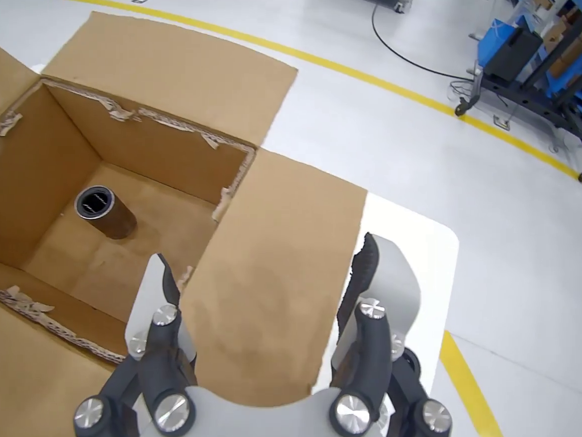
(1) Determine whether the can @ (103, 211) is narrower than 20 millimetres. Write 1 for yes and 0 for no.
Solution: 0
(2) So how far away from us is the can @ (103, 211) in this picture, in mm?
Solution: About 303 millimetres.
